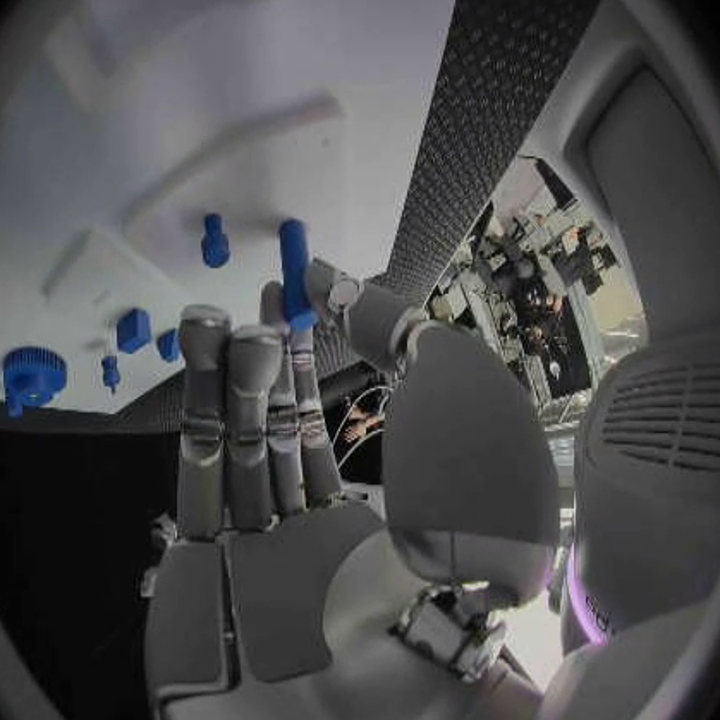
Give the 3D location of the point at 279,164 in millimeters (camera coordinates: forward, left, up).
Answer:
(92, 38, 75)

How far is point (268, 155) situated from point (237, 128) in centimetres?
1.9

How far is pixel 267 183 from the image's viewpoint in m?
0.098

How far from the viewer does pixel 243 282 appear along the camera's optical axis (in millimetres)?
154

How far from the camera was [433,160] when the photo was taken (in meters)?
0.134

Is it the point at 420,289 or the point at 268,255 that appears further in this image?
the point at 420,289

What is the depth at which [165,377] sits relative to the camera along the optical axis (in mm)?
215

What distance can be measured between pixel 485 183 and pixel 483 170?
0.063 feet

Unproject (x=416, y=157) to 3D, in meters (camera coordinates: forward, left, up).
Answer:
(0.128, -0.038, 0.105)

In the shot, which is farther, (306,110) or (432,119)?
(432,119)

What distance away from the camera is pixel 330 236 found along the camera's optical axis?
0.158 m

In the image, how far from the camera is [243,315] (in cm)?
19.0

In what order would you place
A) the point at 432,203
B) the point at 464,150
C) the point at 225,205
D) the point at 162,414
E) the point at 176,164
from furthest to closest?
the point at 162,414
the point at 432,203
the point at 464,150
the point at 225,205
the point at 176,164

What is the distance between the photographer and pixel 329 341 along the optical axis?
37.8cm

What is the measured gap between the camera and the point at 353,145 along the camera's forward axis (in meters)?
0.102

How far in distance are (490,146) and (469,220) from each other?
98mm
